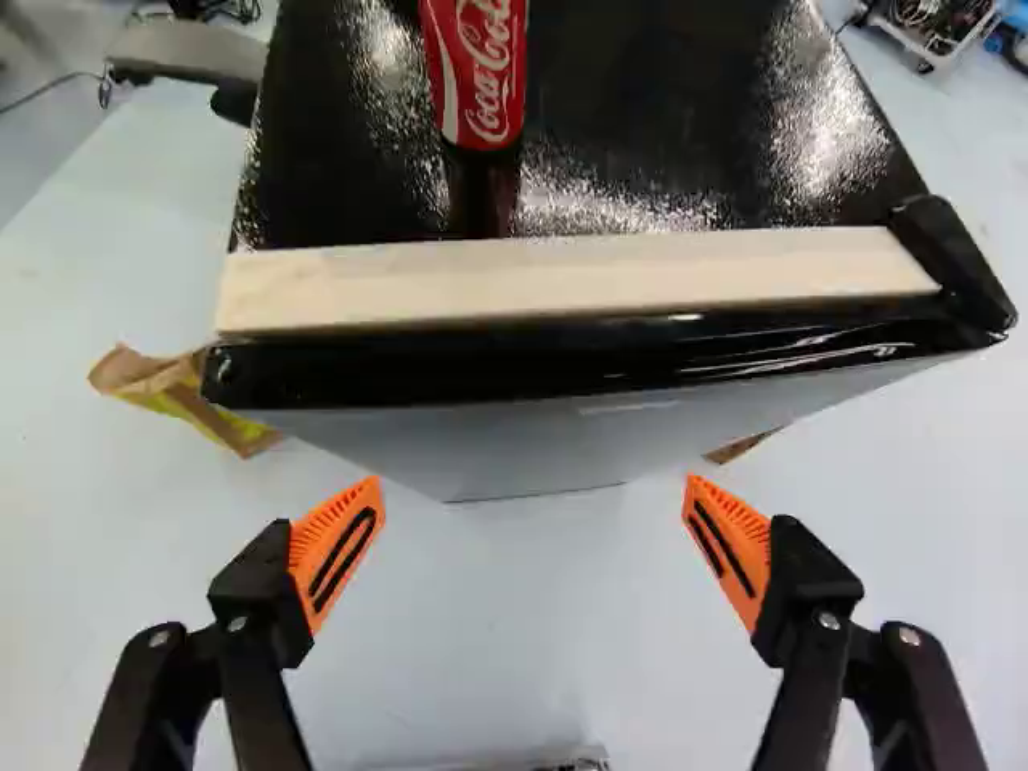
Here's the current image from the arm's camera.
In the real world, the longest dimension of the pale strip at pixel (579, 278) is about 433 millimetres.
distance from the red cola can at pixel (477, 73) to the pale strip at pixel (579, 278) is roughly 130 millimetres
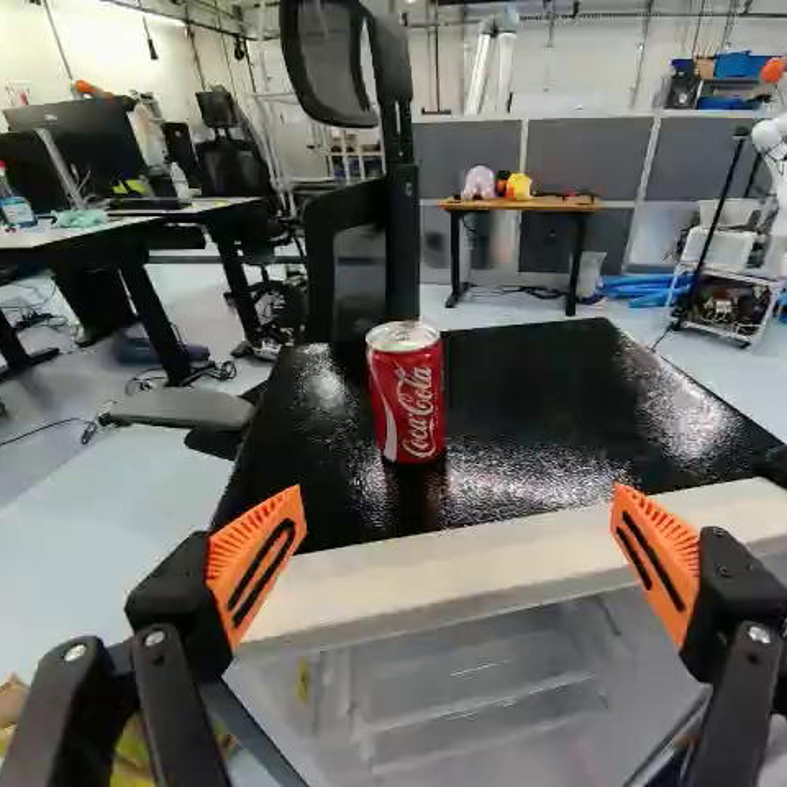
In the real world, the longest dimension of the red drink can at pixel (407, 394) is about 113 millimetres.
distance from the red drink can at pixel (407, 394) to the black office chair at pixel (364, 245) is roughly 486 millimetres
